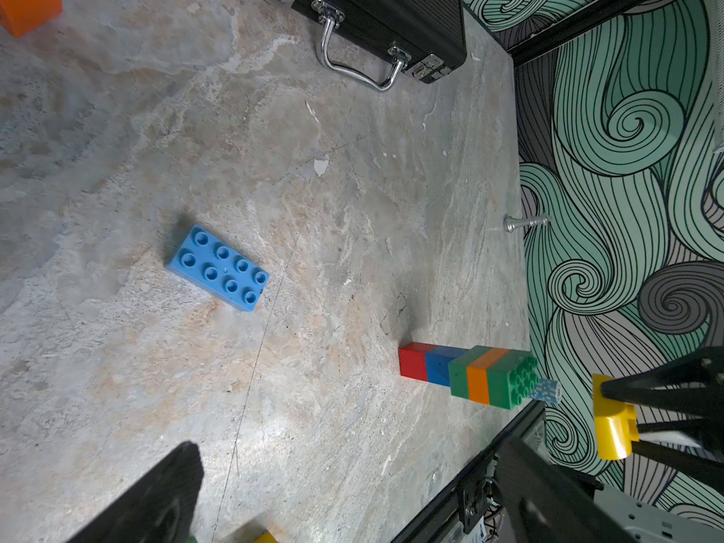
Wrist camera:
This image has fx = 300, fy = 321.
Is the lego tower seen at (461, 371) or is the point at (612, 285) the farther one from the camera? the point at (612, 285)
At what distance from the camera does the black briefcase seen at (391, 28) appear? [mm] 322 mm
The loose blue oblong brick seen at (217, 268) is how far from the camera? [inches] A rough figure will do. 8 in
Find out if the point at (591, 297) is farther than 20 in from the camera yes
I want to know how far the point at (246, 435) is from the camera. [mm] 239 mm
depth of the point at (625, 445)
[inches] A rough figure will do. 9 in
